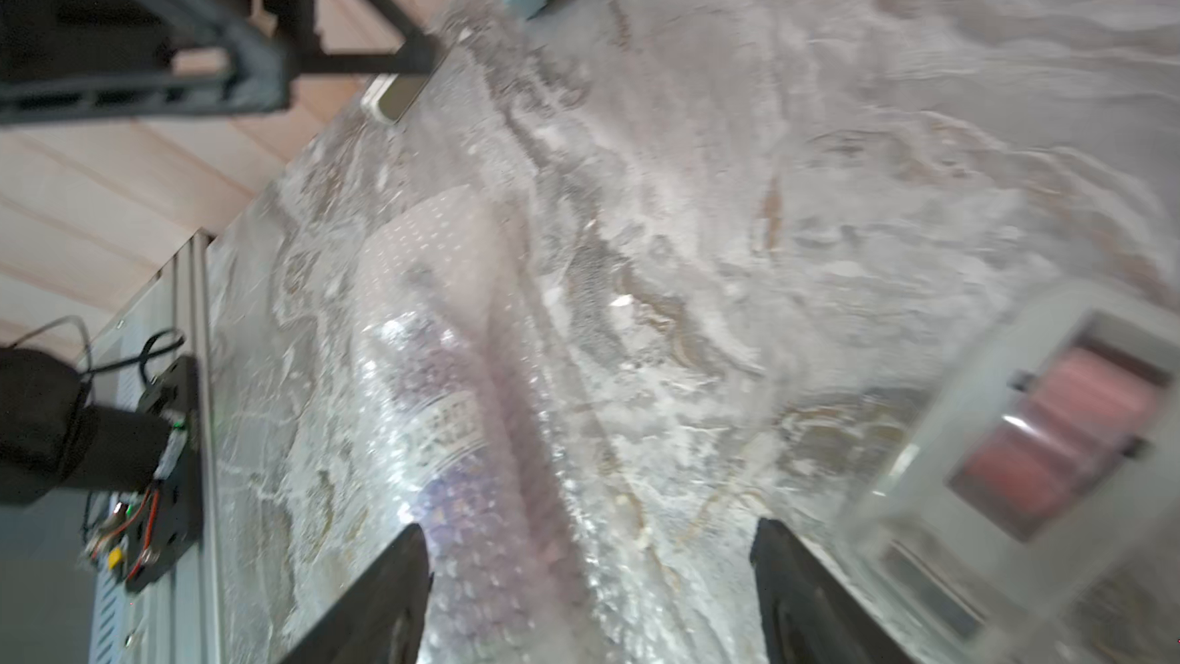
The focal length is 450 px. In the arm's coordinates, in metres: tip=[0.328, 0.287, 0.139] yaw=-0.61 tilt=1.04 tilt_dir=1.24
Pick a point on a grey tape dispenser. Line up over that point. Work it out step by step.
Grey tape dispenser: pixel (1042, 453)
Spot straight below the gripper: (719, 558)
Offset right in the picture: about 0.109 m
Offset up in the picture: about 0.026 m
Picture right, in the arm's axes = (cos(yaw), sin(yaw)) = (cos(-0.61), sin(-0.61)) = (0.820, -0.573)
Picture up, in the arm's axes = (-sin(yaw), cos(yaw)) = (0.573, 0.820)
Move = offset right * picture right + offset up * picture up = 0.109 * (0.820, -0.573) + 0.026 * (0.573, 0.820) = (0.104, -0.041) m
New position = tip + move = (0.328, 0.287) + (0.104, -0.041) = (0.432, 0.246) m
Length of the move = sqrt(0.104^2 + (-0.041)^2) = 0.112 m
Lined up before the move (within 0.02 m)? 0.112 >= 0.02, so no
